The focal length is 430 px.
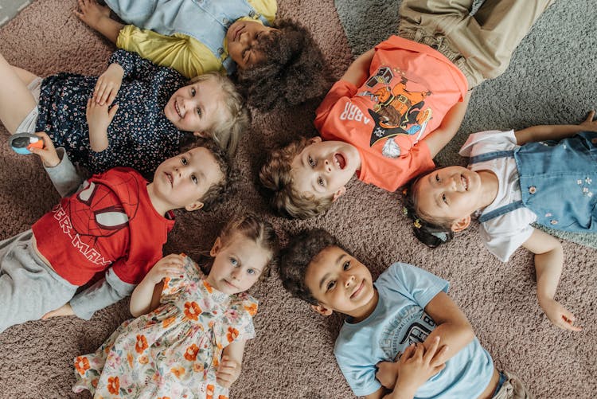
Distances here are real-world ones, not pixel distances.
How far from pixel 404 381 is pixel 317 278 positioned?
356mm

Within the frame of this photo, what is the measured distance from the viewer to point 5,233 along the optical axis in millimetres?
1299

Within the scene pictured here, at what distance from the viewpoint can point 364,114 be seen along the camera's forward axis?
125cm

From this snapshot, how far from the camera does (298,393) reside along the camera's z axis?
133cm

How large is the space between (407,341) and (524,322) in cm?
42

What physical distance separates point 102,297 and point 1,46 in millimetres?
848

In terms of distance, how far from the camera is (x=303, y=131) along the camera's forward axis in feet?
4.65

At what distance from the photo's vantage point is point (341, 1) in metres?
1.44

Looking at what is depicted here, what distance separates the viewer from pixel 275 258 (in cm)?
129

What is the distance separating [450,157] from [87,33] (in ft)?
4.10

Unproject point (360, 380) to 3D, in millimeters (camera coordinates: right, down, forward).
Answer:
(184, 532, 1262)

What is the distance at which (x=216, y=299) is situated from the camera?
1.24m

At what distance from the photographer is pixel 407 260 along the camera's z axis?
4.55 feet

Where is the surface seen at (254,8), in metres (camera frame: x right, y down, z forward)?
(-0.14, -0.60, 1.34)

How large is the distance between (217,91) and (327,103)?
0.33 metres

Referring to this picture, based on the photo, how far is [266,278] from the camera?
1.33 metres

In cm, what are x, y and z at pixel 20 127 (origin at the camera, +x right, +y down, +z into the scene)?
(-79, -21, 122)

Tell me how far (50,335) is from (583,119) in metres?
1.80
